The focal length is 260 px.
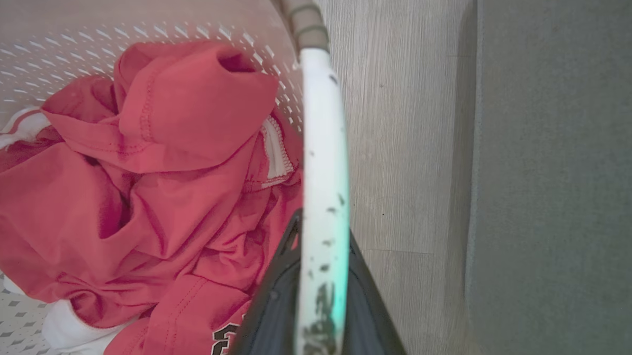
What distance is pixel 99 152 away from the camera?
15.8 cm

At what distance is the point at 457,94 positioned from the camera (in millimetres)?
424

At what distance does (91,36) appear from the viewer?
0.490 ft

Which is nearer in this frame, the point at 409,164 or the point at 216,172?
the point at 216,172

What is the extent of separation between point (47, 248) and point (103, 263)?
4.8 cm

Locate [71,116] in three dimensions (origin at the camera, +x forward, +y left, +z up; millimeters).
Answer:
(173, 166, 42)

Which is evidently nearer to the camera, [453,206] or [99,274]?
[99,274]

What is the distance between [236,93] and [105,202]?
0.405 ft

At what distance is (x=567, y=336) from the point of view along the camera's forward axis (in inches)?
6.67

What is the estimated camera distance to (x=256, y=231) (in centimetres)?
18.9

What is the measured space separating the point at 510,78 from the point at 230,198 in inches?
9.69

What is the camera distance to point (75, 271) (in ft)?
0.57

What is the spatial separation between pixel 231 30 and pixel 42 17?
0.11 metres

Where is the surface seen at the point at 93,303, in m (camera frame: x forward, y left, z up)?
(0.183, 0.158, -0.090)

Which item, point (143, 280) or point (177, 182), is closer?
point (177, 182)

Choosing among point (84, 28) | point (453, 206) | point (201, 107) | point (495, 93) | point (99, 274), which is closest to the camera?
point (201, 107)

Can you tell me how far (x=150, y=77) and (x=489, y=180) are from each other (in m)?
0.28

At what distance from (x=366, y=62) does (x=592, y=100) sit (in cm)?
33.4

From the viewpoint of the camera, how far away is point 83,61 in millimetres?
167

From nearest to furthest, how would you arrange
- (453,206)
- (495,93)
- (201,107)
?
1. (201,107)
2. (495,93)
3. (453,206)

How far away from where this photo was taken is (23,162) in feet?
0.58

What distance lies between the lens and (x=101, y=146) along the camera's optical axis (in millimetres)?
156

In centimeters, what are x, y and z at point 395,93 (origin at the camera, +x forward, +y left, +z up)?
(43.5, -13.3, 14.0)
